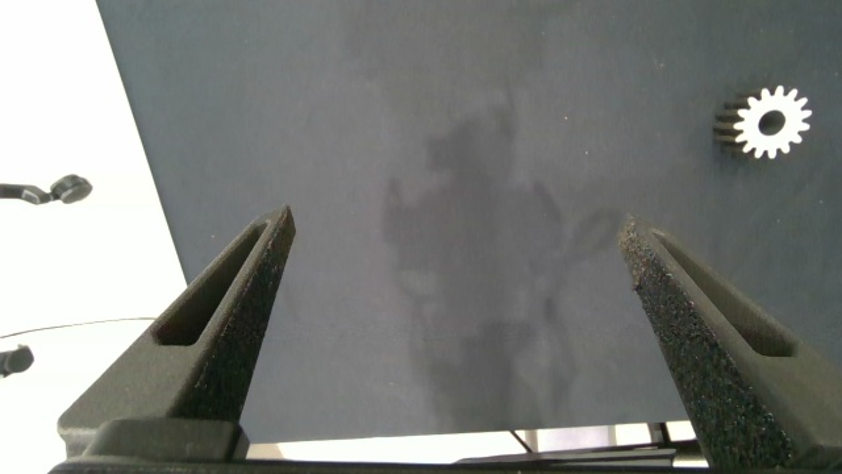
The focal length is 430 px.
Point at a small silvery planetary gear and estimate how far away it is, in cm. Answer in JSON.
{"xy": [758, 125], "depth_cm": 27.0}
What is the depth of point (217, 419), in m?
0.08
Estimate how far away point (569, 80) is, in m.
0.29
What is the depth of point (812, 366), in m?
0.07
